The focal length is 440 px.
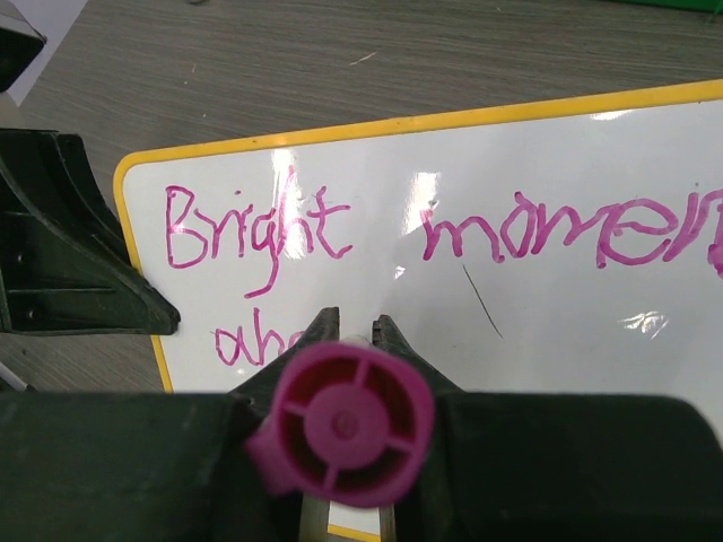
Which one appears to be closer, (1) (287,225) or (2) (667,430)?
(2) (667,430)

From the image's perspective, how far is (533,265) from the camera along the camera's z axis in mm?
162

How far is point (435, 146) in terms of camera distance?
0.162 m

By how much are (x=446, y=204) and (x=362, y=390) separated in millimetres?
126

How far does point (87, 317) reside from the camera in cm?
23.0

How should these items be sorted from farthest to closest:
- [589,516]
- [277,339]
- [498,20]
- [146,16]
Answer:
[146,16], [498,20], [277,339], [589,516]

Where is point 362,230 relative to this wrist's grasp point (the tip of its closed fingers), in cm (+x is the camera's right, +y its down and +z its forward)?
(0.2, -3.4, 3.2)

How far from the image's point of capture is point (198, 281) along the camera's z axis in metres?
0.220

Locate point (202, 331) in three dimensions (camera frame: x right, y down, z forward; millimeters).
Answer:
(-83, 32, 229)

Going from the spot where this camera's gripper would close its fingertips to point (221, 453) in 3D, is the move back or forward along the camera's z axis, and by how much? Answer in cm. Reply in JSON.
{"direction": "back", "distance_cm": 11.2}

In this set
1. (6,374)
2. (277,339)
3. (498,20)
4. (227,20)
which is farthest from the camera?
(227,20)

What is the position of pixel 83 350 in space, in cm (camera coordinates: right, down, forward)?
(-23.8, 6.8, 37.3)

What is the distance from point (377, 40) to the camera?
0.369 m

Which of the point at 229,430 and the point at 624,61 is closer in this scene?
the point at 229,430

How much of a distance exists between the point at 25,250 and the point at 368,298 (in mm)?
173

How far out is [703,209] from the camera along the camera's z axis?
0.139m

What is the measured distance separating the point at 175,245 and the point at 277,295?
2.33 inches

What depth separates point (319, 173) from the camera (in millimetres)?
181

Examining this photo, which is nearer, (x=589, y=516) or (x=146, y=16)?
(x=589, y=516)

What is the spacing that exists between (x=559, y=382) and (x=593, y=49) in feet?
0.821

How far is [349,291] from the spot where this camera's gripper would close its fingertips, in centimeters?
4.3

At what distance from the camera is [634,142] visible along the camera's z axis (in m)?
0.140

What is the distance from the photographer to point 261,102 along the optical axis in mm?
391

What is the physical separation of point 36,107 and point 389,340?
0.591 m

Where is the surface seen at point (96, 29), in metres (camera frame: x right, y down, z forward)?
(-0.315, -0.284, 0.516)

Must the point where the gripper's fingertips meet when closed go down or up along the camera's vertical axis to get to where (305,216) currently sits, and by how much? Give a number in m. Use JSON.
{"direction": "up", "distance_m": 0.041}

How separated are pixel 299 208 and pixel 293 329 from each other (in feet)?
0.190
